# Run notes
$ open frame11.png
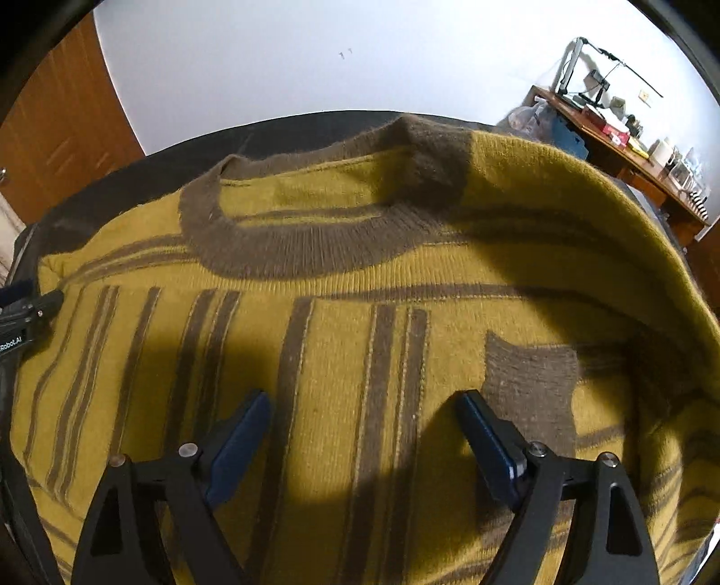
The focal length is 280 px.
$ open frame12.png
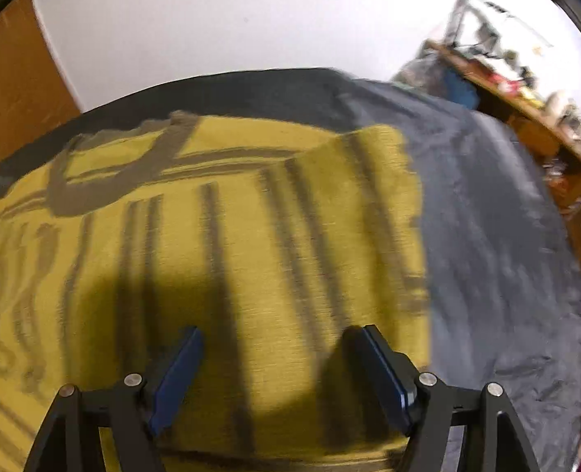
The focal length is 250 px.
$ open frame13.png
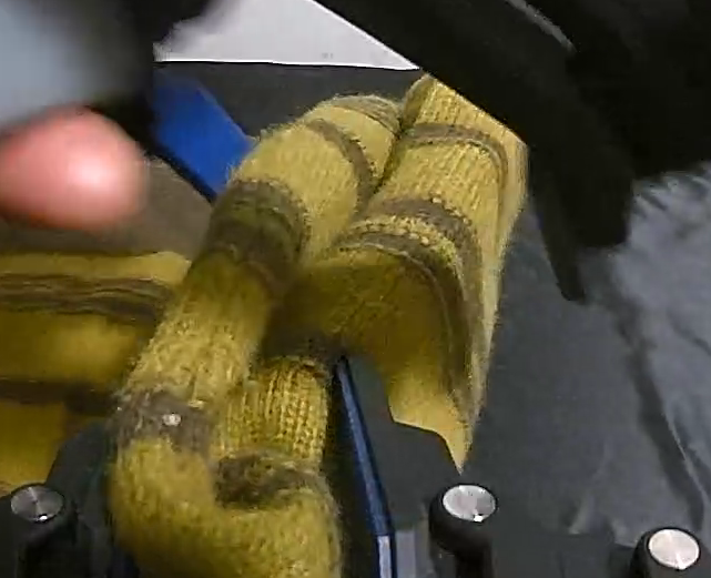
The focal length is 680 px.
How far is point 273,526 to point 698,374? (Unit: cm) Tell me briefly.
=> Approximately 23.4 cm.
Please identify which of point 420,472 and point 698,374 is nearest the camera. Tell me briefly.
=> Point 420,472, it seems.
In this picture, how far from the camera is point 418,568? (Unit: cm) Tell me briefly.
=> It's about 8.0 cm away.
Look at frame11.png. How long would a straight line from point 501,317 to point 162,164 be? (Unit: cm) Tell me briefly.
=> approx 34.6 cm
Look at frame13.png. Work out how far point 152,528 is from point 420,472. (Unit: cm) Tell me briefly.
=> Estimated: 3.8 cm.
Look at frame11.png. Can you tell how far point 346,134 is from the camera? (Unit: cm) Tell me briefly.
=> Approximately 21.4 cm.
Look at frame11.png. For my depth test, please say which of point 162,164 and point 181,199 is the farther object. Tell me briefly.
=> That's point 162,164.
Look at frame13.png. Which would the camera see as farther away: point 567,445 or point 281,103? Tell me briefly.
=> Point 281,103 sits farther back.
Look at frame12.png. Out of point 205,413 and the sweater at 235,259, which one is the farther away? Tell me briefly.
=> The sweater at 235,259, by depth.
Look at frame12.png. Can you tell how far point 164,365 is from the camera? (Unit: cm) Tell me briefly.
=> 7.4 cm from the camera.
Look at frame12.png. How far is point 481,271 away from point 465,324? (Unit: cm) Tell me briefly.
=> Best guess: 4.5 cm.
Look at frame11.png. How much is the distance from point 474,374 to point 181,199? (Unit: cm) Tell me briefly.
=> 22.6 cm or so.
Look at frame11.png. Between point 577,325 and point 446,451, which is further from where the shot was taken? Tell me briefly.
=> It would be point 577,325.
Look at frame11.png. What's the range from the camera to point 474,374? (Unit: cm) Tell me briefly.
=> The camera is 11.5 cm from point 474,374.
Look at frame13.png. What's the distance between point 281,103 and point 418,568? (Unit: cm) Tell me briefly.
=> That's roughly 35.7 cm.
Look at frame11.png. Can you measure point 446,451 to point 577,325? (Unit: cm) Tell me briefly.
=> Around 10.5 cm, point to point.
